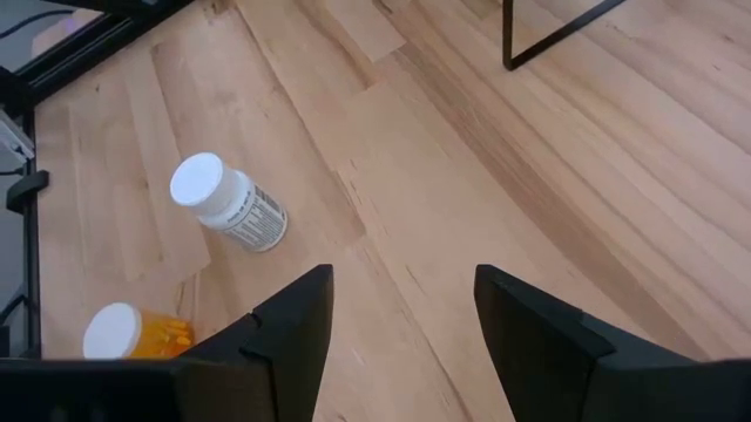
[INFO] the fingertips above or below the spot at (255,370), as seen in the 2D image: above
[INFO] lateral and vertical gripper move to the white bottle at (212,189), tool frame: left by 121 millimeters, down by 22 millimeters
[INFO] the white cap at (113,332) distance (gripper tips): 263 millimeters
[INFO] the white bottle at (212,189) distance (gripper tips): 198 millimeters
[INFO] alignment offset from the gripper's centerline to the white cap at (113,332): left by 196 millimeters, down by 120 millimeters
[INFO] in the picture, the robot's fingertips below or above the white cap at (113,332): above
